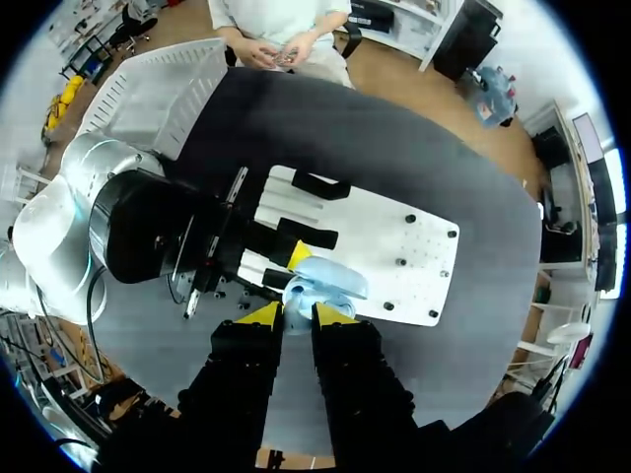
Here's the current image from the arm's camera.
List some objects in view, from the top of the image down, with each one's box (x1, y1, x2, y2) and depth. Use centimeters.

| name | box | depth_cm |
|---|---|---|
| white perforated plate | [239, 167, 459, 326] | 25.8 |
| yellow object | [287, 240, 312, 271] | 13.7 |
| yellow object | [316, 303, 359, 326] | 11.1 |

